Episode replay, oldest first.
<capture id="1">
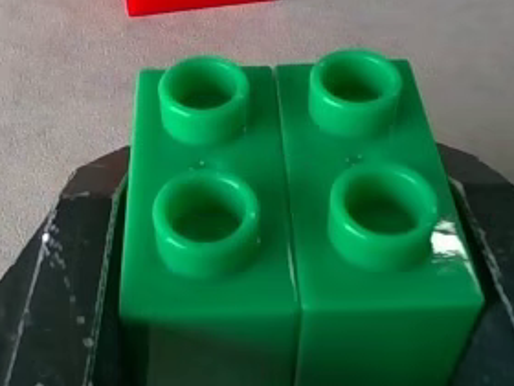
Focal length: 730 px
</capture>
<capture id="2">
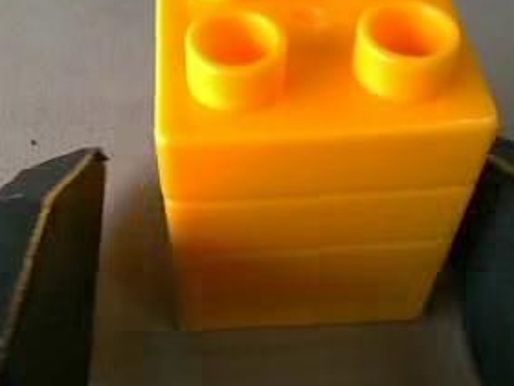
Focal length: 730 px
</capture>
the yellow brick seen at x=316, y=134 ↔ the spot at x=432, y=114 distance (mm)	11
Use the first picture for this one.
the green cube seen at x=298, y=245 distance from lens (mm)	70
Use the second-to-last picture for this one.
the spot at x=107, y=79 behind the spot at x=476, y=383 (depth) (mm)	83
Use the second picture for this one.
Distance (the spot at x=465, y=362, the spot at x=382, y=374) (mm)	10
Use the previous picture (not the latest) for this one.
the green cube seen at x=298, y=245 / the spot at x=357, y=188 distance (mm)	8
